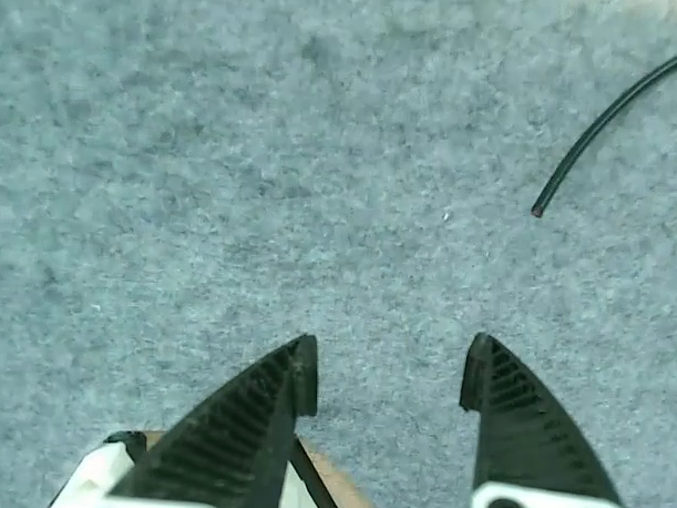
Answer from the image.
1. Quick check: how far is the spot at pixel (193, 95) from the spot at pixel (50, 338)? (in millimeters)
The Euclidean distance from the spot at pixel (193, 95) to the spot at pixel (50, 338) measures 88 mm.
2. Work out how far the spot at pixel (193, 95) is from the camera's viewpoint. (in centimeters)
From the lens, the spot at pixel (193, 95) is about 14.4 cm away.
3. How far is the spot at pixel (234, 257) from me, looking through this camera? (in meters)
The range from the camera to the spot at pixel (234, 257) is 0.158 m.
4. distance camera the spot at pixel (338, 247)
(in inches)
Along the camera's viewing axis, the spot at pixel (338, 247) is 6.3 in out.
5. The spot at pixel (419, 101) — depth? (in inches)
The spot at pixel (419, 101) is at a depth of 5.9 in.
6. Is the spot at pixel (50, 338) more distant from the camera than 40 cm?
nope
